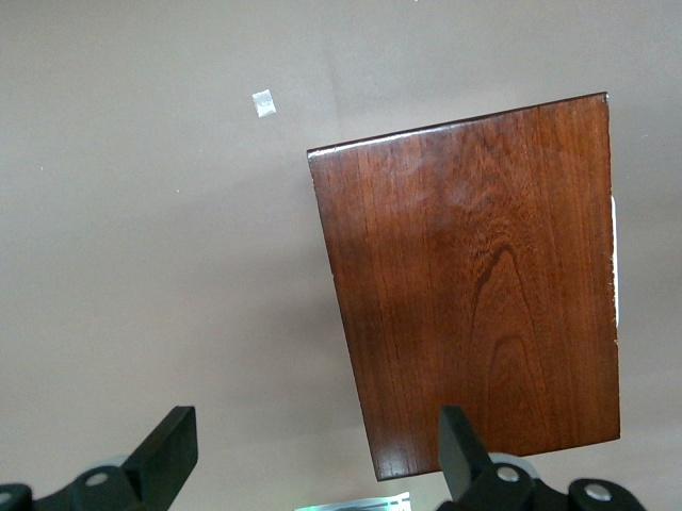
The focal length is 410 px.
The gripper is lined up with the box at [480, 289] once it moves 134 mm to the right and 17 mm up.
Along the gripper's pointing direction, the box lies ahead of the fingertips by 215 mm.
